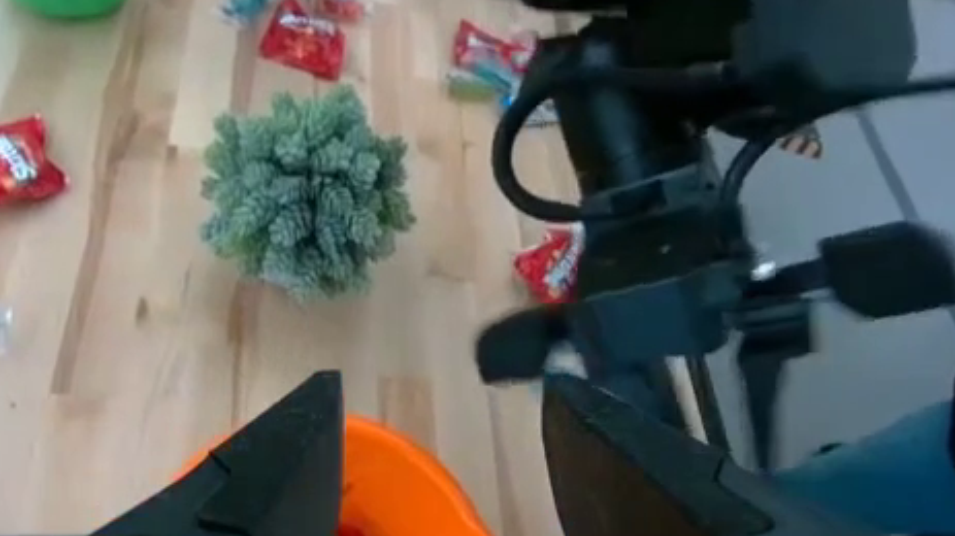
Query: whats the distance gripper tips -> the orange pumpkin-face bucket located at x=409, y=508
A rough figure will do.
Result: 26 cm
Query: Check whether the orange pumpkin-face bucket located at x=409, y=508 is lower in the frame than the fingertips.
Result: Yes
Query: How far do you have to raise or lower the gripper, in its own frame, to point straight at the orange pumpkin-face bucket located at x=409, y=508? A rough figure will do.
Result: Down 18 cm
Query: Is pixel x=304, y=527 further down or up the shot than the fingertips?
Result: Down
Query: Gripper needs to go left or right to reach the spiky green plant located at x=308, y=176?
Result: Left
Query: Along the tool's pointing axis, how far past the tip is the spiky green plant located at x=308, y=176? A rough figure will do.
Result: 33 cm
